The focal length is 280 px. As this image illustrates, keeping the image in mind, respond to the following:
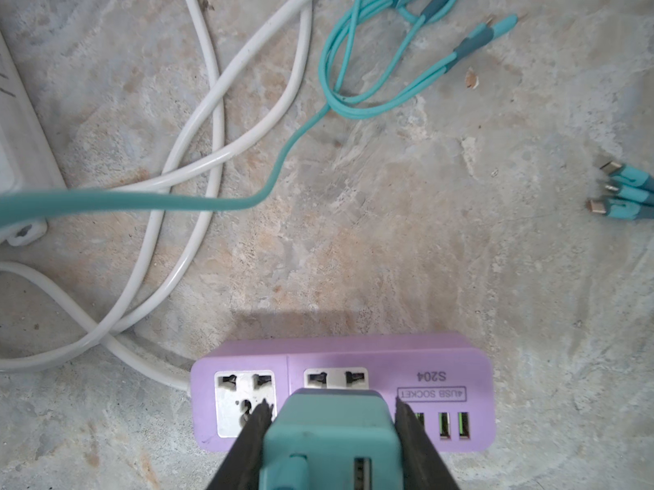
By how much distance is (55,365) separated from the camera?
19.0 cm

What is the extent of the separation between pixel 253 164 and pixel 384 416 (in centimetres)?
15.5

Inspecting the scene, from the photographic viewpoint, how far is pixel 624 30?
161 millimetres

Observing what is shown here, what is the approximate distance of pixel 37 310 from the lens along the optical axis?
0.651 ft

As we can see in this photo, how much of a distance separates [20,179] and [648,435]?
1.283ft

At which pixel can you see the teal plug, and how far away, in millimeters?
(329,433), 76 millimeters

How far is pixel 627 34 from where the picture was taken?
0.160 m

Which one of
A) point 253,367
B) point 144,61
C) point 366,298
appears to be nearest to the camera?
point 253,367

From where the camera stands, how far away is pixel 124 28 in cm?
20.0

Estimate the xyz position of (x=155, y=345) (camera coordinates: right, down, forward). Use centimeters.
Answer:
(-11.6, 6.4, 18.7)

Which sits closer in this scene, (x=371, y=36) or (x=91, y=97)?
(x=371, y=36)

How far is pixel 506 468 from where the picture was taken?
15.5 centimetres

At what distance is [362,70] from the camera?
0.584 ft

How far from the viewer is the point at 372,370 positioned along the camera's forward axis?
140mm

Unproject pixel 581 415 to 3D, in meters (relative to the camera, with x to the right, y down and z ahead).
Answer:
(0.150, 0.094, 0.151)

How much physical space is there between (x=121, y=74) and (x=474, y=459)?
0.327m

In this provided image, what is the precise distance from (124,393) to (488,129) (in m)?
0.285

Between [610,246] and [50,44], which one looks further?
[50,44]
